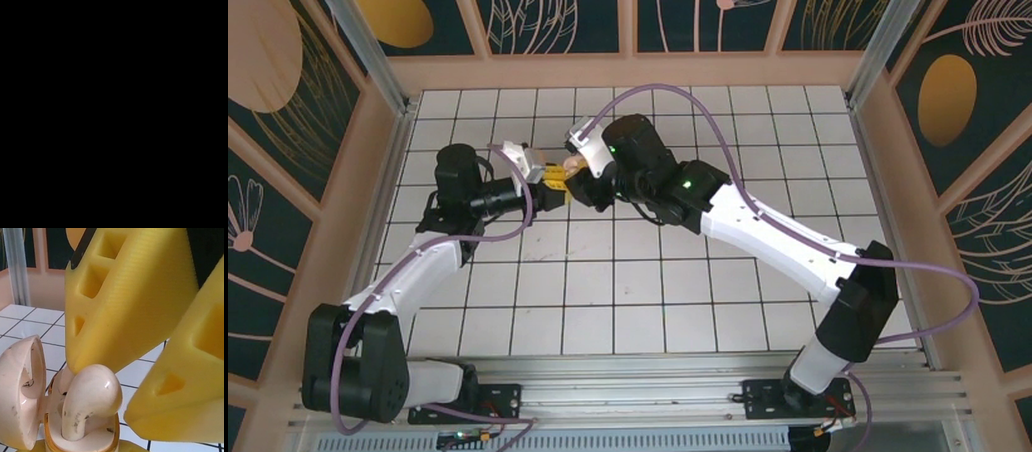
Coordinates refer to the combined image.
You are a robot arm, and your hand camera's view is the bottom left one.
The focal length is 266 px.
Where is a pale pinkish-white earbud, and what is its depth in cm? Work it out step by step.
Pixel: (88, 396)
Opposite edges: (62, 417), (117, 380)
Span in pixels = √((117 − 62)² + (417 − 380)²) = 66 px
Real span ≈ 1.8 cm
Depth = focal length × real span ÷ span in pixels = 266 × 1.8 ÷ 66 = 7.3 cm
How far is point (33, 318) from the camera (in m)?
0.773
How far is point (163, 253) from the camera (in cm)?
7.9
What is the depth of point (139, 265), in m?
0.075
